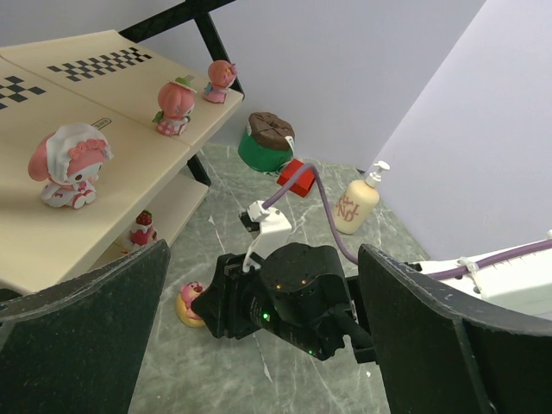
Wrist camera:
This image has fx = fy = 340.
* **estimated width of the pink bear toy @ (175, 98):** 35 millimeters.
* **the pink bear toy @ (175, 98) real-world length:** 63 millimeters.
